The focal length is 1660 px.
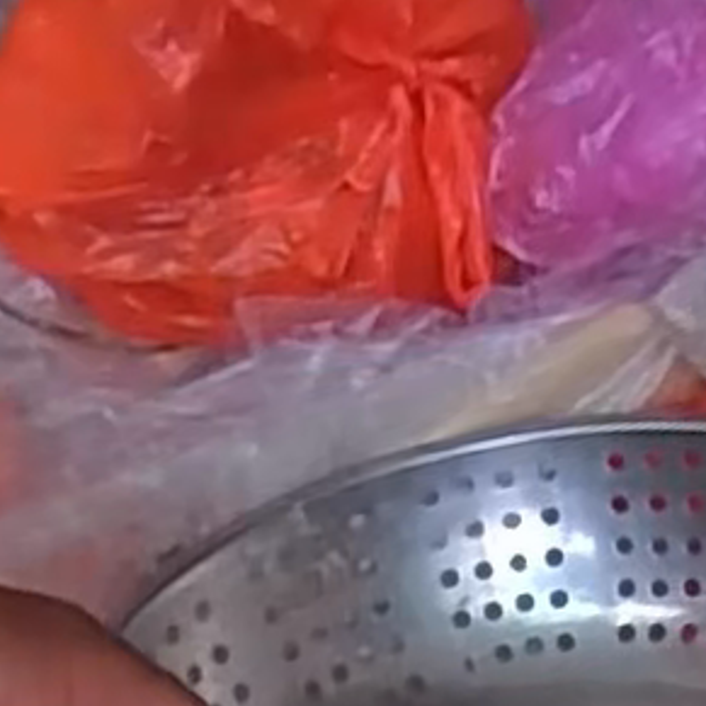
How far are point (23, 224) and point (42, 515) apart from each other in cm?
14.6

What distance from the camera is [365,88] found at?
708 millimetres

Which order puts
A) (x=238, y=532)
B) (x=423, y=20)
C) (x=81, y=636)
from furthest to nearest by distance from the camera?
(x=423, y=20), (x=238, y=532), (x=81, y=636)

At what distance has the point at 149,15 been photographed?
680 mm

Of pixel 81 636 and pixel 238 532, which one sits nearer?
pixel 81 636

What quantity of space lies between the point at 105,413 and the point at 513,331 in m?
0.171

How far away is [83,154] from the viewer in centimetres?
69.9

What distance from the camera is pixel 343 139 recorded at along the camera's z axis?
70.7cm

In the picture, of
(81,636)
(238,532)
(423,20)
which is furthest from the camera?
(423,20)

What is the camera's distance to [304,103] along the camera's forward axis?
0.697 meters

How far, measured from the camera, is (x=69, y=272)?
0.721m

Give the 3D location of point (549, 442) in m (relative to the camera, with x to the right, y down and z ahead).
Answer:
(0.082, 0.037, 0.688)

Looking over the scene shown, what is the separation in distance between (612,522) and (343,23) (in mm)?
240

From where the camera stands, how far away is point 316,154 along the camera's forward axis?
70.9 centimetres

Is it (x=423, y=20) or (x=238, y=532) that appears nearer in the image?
(x=238, y=532)

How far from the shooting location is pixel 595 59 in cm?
69.2

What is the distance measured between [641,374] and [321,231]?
14.8cm

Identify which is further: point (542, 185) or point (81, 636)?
point (542, 185)

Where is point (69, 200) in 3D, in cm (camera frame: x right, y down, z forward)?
(-12.1, -6.5, 71.2)

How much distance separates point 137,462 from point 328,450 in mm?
79

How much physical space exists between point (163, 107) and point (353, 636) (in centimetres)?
22.9

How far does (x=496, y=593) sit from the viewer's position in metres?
0.687

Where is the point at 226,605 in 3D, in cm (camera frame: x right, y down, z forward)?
(-4.9, 9.9, 65.1)
